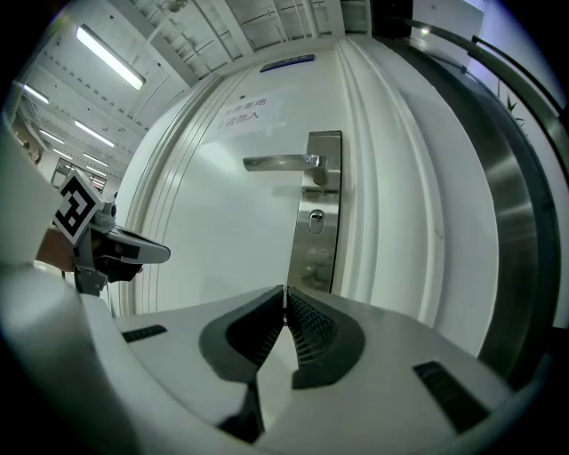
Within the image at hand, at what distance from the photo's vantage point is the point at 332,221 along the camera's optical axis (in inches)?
8.06

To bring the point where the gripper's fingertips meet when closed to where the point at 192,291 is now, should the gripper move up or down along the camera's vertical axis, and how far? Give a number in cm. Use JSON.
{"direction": "down", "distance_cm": 11.3}

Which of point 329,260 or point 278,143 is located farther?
point 278,143

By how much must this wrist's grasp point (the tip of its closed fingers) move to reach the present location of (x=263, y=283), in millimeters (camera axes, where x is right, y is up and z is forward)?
(-33, -51, 116)

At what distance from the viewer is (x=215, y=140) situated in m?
0.384

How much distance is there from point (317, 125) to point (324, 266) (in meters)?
0.305

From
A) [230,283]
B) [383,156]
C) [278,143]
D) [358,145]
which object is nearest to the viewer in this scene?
[383,156]

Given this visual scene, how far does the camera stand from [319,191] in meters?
0.223

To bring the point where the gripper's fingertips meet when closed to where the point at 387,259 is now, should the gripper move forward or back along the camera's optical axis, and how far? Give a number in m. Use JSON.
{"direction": "forward", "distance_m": 0.036}

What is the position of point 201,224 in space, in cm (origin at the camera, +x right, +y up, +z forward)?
(-21.2, -0.2, 30.4)

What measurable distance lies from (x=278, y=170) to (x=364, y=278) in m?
0.197

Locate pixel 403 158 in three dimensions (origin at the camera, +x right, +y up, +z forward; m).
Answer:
(0.175, 0.097, 0.151)

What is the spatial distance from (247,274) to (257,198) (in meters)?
0.149

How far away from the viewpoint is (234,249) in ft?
0.845

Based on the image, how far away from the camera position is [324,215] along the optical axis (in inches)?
8.32

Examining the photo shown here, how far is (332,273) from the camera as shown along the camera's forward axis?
18.8 cm

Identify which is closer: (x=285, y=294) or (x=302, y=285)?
(x=285, y=294)

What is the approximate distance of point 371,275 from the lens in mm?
150

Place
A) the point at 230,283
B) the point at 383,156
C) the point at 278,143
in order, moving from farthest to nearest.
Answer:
the point at 278,143, the point at 230,283, the point at 383,156

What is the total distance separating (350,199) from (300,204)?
3.37 inches

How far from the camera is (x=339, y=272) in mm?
185

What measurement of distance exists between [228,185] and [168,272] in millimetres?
318

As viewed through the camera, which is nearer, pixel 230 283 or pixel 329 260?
pixel 329 260

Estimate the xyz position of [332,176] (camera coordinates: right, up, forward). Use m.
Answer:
(0.082, 0.084, 0.223)

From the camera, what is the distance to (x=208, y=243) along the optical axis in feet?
0.926

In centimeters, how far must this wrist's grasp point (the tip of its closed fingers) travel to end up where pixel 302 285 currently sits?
10.6

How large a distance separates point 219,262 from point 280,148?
0.285m
